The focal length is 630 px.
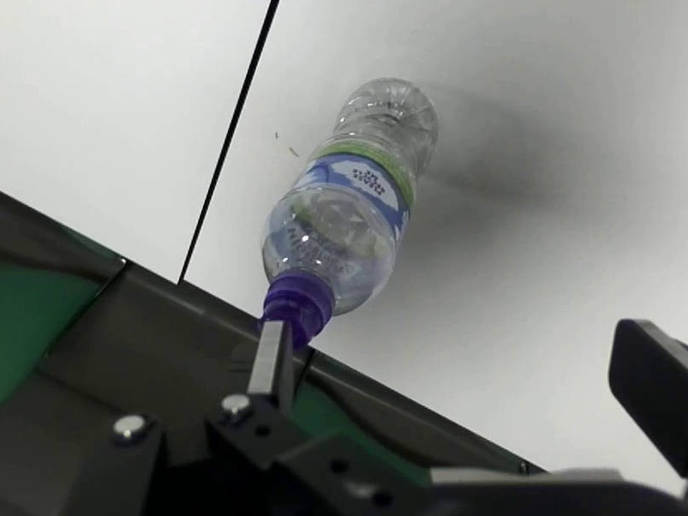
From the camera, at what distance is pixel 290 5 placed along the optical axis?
451 mm

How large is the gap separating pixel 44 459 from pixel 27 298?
482 millimetres

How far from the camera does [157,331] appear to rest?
123.1 cm

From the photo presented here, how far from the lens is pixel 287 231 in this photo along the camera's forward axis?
0.304 metres

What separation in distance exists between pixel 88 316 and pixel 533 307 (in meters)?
0.964

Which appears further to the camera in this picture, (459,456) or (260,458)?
(459,456)

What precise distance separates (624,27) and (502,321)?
0.261 meters

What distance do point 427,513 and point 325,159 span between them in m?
0.265

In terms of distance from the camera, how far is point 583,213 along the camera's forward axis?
0.481 m

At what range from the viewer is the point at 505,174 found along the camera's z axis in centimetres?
48.1

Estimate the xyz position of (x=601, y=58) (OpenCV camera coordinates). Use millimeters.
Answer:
(168, -130, 415)

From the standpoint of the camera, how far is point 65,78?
0.539 meters

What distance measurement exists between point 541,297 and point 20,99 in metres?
0.492

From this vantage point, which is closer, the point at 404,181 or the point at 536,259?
the point at 404,181

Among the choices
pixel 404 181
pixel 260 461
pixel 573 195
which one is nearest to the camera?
pixel 260 461

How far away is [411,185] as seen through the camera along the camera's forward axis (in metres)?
0.364

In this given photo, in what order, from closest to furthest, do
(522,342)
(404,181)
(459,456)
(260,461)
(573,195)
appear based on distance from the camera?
(260,461) → (404,181) → (573,195) → (522,342) → (459,456)

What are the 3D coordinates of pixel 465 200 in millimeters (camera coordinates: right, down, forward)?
(97, -46, 503)

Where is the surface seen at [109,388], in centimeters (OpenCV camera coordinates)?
(-53.1, 29.6, 141.4)

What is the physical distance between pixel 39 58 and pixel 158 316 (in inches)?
28.67

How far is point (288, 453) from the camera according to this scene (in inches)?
3.71

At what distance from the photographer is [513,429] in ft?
2.112

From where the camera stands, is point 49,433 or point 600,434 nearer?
point 600,434
